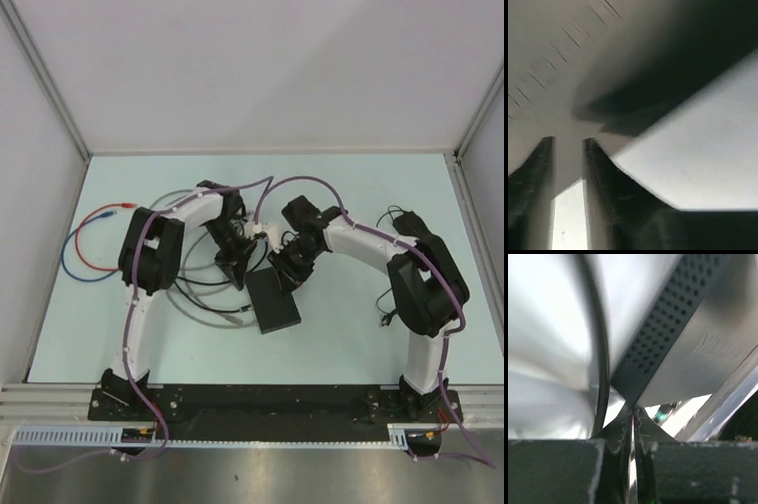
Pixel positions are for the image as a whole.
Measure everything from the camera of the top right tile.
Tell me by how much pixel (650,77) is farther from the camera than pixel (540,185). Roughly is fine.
Pixel (650,77) is 2 inches farther back.

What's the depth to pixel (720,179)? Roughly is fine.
7 inches or so.

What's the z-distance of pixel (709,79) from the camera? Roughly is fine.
Maybe 5 inches.

